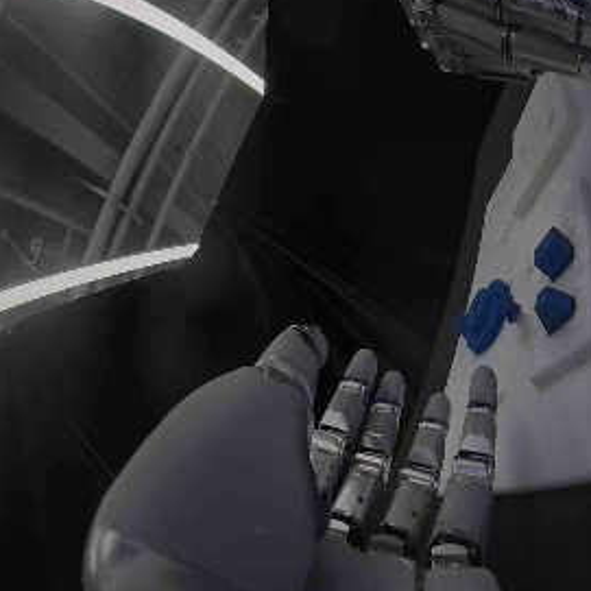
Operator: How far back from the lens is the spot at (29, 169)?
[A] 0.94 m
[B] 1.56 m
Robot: B
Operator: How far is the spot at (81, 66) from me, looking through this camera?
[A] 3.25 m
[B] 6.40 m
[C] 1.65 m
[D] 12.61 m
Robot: C
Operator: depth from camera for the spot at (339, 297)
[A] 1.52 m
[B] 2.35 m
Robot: A
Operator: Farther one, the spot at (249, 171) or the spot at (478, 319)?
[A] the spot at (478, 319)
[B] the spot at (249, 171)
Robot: B
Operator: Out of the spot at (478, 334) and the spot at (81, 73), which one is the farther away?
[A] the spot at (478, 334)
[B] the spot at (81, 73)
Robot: B
